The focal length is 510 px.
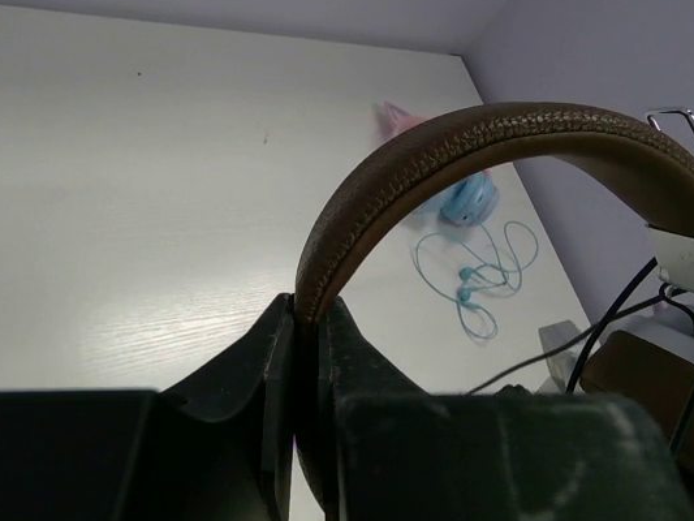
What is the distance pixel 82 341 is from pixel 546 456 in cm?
50.3

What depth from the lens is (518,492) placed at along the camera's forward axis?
31 millimetres

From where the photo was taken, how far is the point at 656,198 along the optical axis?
0.148 meters

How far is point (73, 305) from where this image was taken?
0.469 m

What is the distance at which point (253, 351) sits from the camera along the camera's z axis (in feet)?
0.324

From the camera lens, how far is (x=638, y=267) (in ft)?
2.466

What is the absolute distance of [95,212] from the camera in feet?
1.689

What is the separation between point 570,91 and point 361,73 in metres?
0.329

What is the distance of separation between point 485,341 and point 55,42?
2.129 feet

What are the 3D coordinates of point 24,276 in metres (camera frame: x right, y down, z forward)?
(-0.300, 0.015, 0.459)

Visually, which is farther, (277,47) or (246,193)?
(277,47)

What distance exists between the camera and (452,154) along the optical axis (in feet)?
0.380

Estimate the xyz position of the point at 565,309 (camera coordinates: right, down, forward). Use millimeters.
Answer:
(334, 74, 790)

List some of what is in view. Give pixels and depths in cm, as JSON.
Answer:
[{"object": "headband", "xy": [482, 142], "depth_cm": 11.6}]

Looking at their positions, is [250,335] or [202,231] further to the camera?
[202,231]

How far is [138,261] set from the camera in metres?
0.516

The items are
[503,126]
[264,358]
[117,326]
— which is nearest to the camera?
[264,358]

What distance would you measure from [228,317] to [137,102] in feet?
0.929
